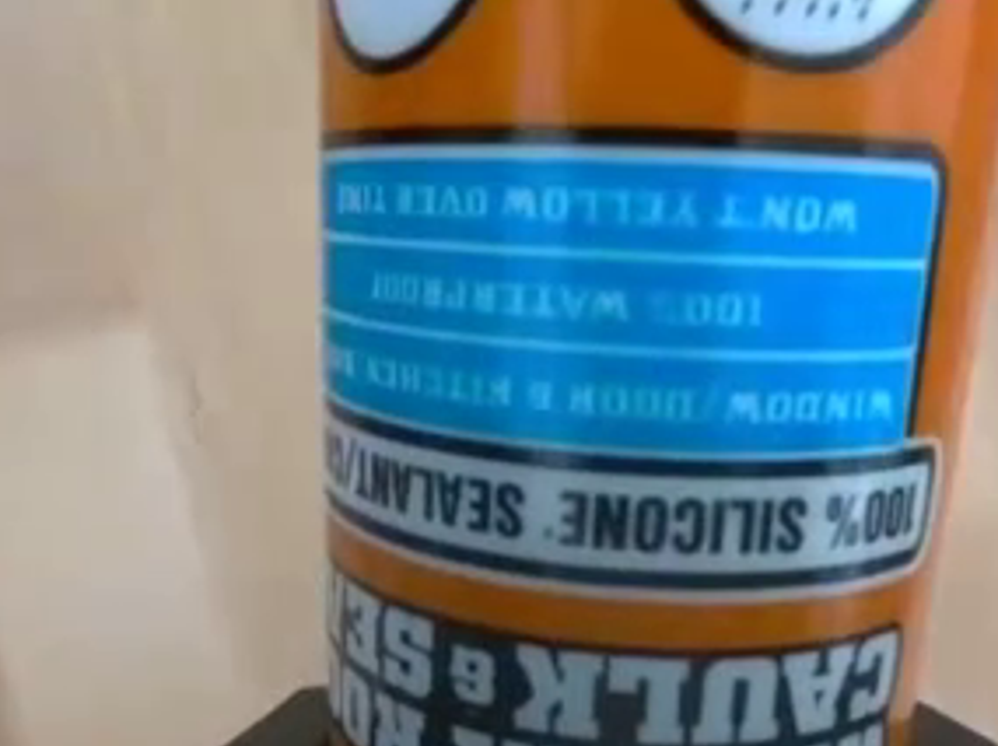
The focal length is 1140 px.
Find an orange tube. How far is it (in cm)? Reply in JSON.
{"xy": [667, 96], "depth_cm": 6.0}
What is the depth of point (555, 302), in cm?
6.4
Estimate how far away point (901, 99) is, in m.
0.062
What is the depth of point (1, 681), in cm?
21.4
